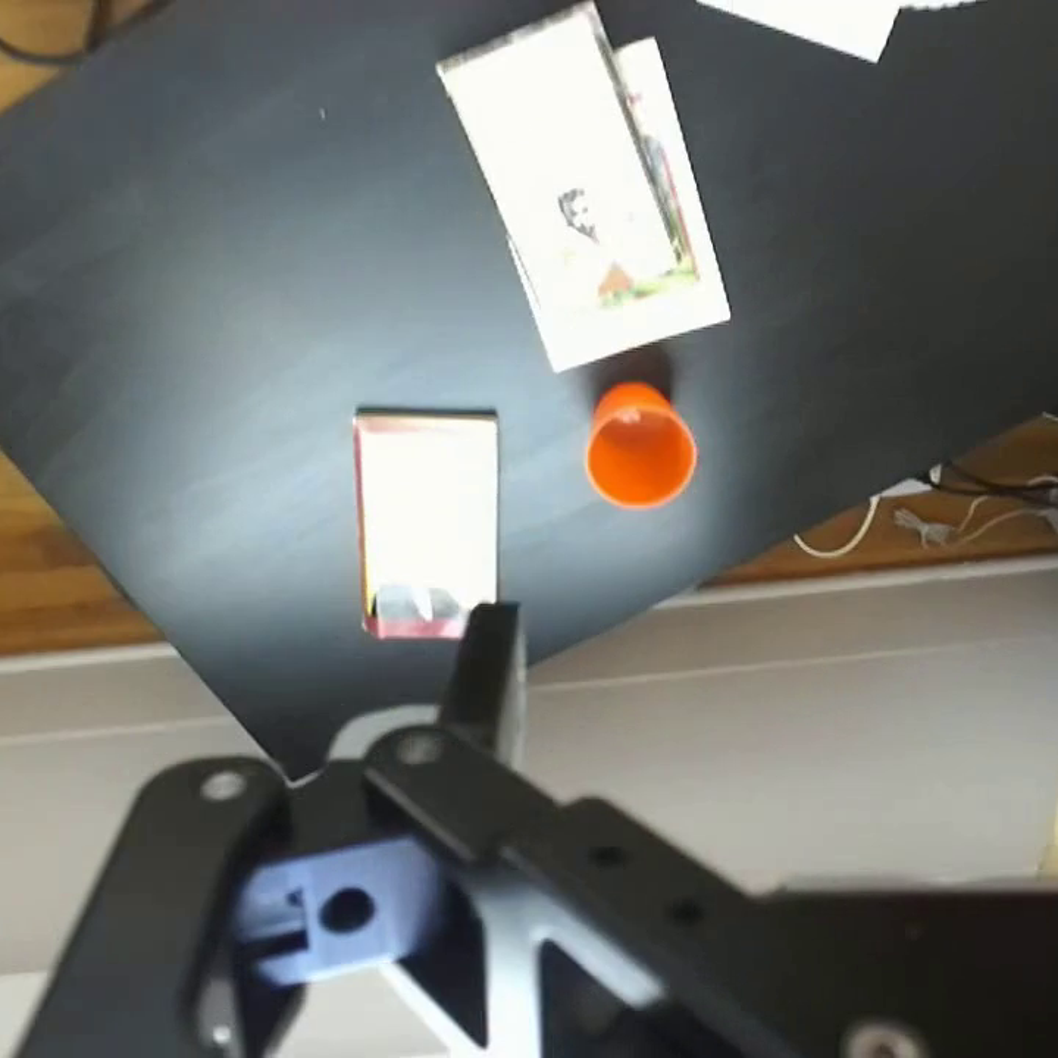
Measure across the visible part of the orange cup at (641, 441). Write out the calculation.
Physical span ≈ 9.2 cm
Endpoints: (641, 384), (641, 509)
Apparent span = 509 - 384 = 125 px
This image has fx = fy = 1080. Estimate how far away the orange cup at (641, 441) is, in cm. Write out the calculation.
Distance = focal length × physical span / apparent span = 1080 × 9.2 / 125 = 79.5 cm
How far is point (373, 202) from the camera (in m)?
0.746
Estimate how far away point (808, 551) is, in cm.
134.8
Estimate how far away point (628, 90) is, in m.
0.713
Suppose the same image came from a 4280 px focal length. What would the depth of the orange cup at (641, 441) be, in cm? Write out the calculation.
Distance = focal length × physical span / apparent span = 4280 × 9.2 / 125 = 315.0 cm
